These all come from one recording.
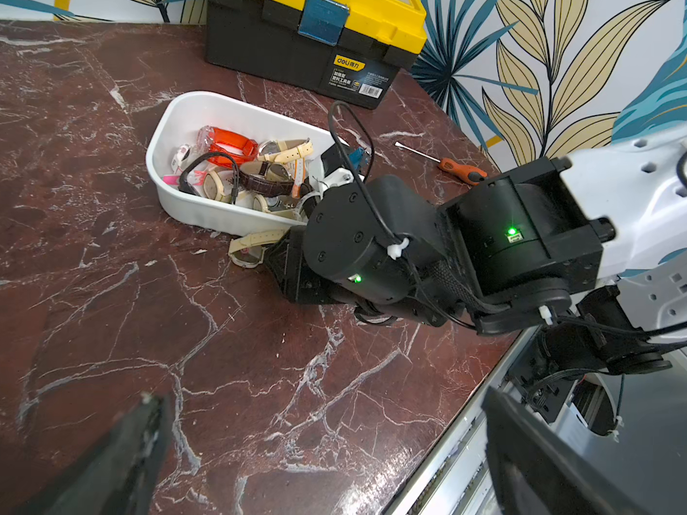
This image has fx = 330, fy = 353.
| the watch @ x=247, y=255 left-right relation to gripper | left |
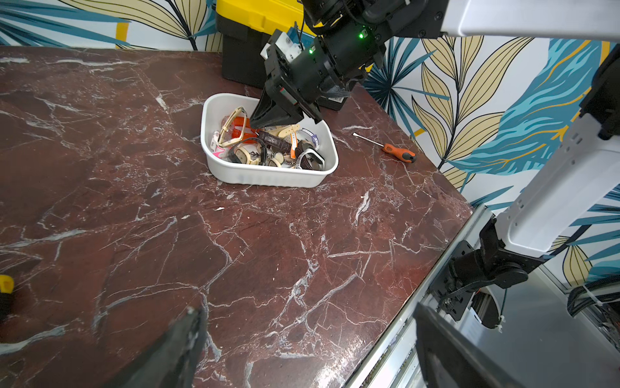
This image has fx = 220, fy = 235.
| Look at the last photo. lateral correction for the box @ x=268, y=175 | left 7 cm |
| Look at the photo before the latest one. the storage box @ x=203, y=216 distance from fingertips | 29 cm |
